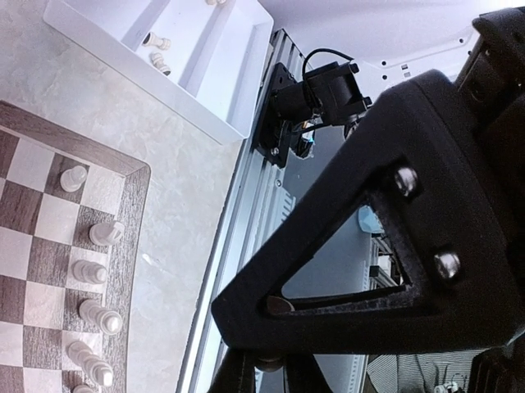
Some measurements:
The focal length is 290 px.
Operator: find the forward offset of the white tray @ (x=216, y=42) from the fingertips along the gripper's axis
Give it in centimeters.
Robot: 33.3 cm along the approach axis.
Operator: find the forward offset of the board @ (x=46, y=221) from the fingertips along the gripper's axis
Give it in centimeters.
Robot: 7.4 cm along the approach axis.
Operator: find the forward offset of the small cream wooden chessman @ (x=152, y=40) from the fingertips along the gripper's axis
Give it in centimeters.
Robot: 25.9 cm along the approach axis.
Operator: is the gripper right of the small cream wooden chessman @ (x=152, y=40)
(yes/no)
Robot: Yes
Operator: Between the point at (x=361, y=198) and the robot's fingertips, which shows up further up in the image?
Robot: The point at (x=361, y=198) is further up in the image.
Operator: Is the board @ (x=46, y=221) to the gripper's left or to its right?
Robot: Confirmed: left.
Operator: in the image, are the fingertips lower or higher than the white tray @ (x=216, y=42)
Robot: In the image, the fingertips appear lower than the white tray @ (x=216, y=42).
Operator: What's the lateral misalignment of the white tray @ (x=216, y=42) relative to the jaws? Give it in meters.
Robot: Looks like 0.061 m to the left.
